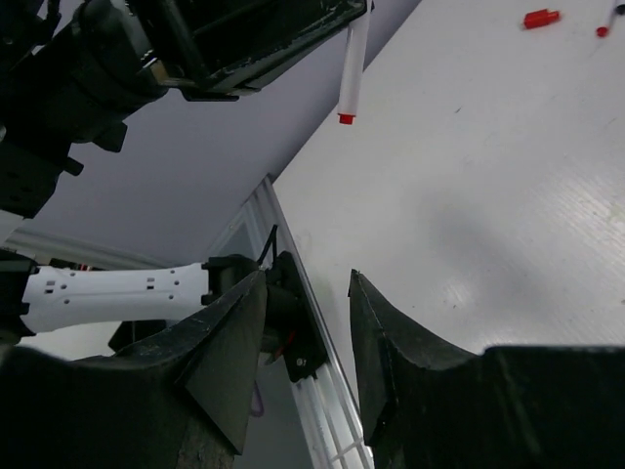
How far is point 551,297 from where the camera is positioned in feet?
1.106

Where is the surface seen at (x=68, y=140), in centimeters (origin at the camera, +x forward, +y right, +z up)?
(24.8, -16.4, 6.0)

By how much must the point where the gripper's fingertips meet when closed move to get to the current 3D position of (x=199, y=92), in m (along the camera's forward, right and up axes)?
(0.047, -0.057, 0.091)

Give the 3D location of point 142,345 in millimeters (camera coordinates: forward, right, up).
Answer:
(77, -36, -23)

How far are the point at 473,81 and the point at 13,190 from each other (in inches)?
18.70

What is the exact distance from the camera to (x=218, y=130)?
0.661 metres

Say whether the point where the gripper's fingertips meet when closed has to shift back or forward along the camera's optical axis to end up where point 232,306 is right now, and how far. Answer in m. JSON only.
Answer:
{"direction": "back", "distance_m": 0.046}

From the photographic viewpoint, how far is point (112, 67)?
203 mm

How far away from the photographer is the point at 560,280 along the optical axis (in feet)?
1.101

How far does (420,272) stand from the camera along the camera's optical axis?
17.44 inches

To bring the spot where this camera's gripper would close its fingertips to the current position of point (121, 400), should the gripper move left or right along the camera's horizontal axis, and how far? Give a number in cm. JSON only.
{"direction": "left", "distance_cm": 2.0}

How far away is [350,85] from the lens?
186mm

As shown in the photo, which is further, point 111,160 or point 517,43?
point 111,160

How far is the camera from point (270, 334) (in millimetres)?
531

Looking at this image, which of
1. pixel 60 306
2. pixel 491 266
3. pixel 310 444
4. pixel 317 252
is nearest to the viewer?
pixel 491 266

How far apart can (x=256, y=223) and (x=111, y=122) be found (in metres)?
0.497

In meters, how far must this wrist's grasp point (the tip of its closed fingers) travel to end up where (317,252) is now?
0.436

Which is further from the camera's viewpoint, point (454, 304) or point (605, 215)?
point (454, 304)

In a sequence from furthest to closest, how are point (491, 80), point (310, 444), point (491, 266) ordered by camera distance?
point (310, 444) > point (491, 80) > point (491, 266)

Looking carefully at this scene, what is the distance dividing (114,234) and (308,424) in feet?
1.693

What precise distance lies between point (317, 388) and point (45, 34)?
452 millimetres

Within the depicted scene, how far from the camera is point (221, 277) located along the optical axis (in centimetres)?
47.3

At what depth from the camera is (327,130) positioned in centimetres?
66.3

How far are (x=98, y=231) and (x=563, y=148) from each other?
29.47 inches

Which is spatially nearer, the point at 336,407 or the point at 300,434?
the point at 336,407

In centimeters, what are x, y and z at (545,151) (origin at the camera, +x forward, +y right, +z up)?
(38.0, 22.5, 8.0)

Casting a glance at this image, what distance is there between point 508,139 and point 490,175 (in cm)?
4.3
